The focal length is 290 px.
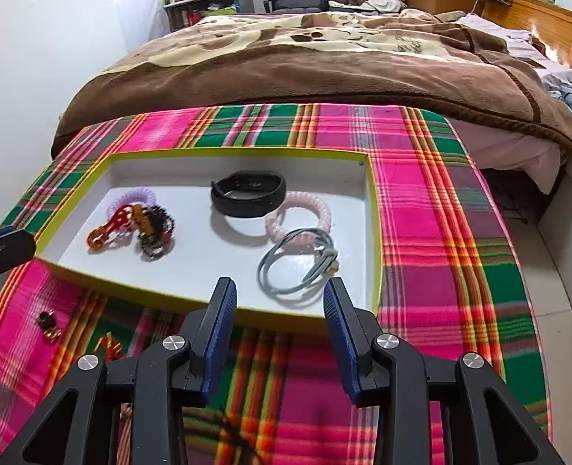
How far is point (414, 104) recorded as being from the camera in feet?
1.931

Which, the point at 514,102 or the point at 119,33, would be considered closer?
the point at 514,102

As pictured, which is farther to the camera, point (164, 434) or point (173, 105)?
point (173, 105)

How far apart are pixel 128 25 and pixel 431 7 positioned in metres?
2.263

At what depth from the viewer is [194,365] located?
7.3 cm

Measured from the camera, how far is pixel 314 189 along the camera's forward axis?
0.845ft

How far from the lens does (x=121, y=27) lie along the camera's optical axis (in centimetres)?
147.5

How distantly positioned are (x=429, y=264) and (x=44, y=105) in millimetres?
1784

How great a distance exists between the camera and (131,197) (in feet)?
0.874

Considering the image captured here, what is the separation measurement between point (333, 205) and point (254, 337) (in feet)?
0.416

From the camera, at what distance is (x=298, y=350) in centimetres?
16.7

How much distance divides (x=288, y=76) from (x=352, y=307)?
687 mm

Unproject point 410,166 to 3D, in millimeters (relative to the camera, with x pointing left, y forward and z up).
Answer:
(-128, 273, 65)

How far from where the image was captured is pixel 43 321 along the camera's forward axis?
0.166 m

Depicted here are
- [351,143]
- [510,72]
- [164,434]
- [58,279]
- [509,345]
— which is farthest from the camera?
[510,72]

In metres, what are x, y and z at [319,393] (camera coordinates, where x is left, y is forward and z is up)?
(-0.019, 0.148, -0.092)

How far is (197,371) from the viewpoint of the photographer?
0.072m

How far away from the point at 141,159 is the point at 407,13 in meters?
1.591

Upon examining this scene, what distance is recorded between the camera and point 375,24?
40.14 inches

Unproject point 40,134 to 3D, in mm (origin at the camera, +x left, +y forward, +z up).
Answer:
(1305, 1073, 495)

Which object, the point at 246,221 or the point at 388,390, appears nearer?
the point at 388,390

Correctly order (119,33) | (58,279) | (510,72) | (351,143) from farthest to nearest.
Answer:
(119,33), (510,72), (351,143), (58,279)

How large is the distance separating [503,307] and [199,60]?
90.0 cm
